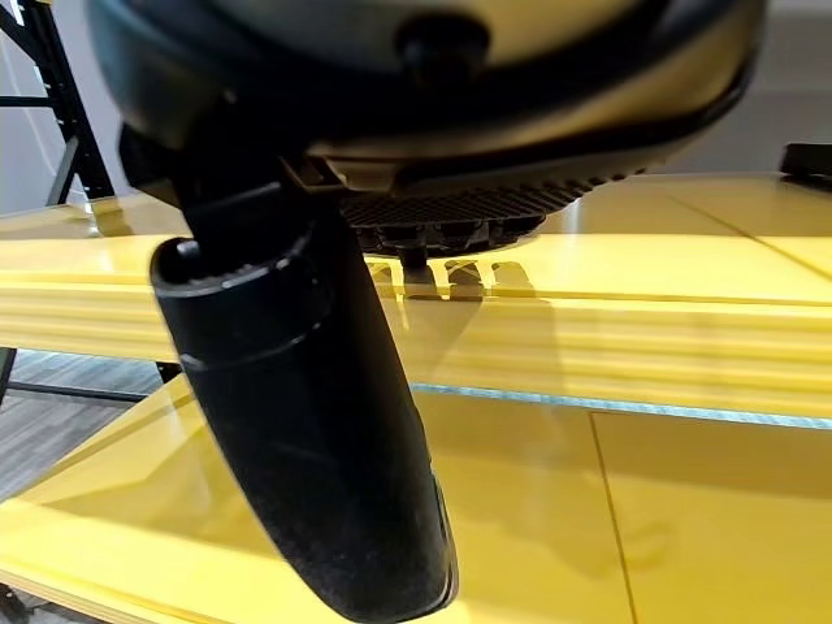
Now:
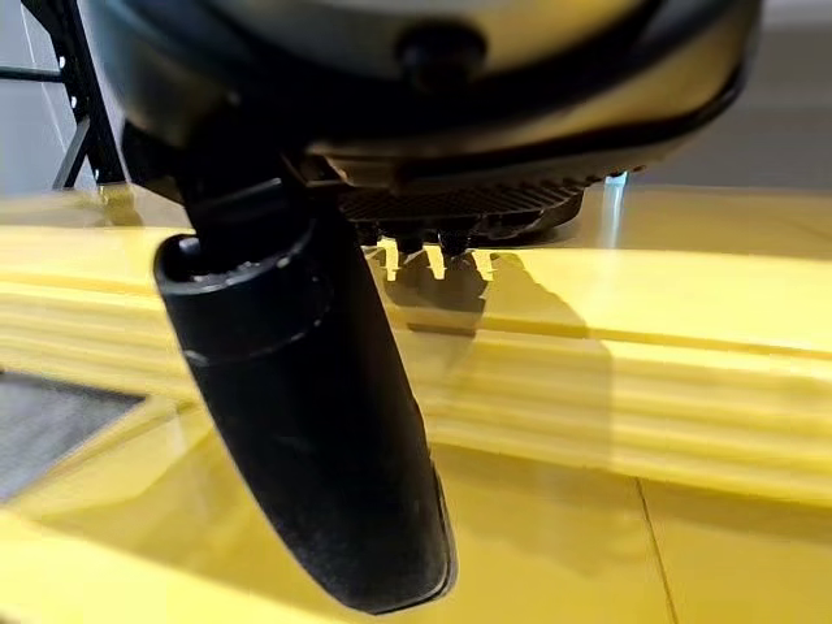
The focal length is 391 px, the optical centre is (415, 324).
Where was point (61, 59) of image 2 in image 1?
[48, 85]
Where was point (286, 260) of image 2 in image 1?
on the gripper
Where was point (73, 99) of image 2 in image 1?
[61, 120]
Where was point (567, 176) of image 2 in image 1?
on the gripper
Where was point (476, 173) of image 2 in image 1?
on the gripper
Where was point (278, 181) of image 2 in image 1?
on the gripper
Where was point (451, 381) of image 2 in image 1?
hidden
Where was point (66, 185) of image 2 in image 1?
[60, 201]
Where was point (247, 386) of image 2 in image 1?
on the gripper
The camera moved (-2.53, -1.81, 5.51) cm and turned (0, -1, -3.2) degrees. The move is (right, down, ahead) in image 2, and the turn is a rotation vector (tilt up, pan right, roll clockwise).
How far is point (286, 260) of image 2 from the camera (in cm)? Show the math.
Match in image 1: it moves with the camera, so can't triangulate
Depth ~ 5.7 cm
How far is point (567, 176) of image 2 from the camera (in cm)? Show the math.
Match in image 1: it moves with the camera, so can't triangulate
Depth ~ 6.3 cm
